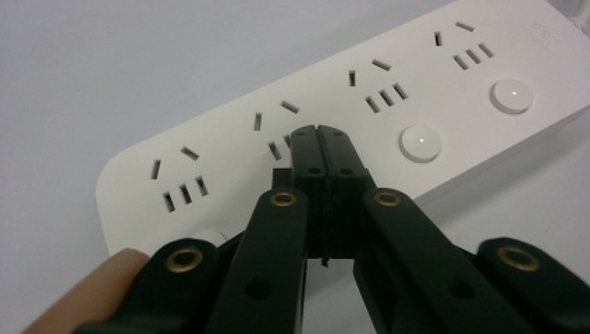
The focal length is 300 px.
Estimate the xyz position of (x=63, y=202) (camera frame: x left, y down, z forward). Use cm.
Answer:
(11.1, 1.7, 14.4)

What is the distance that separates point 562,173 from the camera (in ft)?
0.45

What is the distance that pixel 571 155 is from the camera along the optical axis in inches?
5.46

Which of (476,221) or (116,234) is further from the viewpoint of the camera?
(476,221)

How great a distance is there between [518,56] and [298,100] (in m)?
0.10

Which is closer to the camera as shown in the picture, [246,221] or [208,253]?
[208,253]

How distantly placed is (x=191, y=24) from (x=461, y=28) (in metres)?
0.15

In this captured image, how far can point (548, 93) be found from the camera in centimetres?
11.9

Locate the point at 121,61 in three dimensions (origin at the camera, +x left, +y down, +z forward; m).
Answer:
(0.101, -0.062, 0.175)

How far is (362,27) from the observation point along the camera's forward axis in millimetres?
174

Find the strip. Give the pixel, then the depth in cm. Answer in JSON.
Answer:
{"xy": [230, 117], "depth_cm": 11.9}

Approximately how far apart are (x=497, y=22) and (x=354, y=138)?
0.288 feet

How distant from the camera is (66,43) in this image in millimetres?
183

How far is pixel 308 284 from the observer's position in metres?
0.12

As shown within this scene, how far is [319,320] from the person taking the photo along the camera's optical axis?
11.9 centimetres

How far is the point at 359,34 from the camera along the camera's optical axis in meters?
0.17

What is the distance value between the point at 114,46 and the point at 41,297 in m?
0.14

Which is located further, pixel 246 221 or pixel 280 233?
pixel 246 221
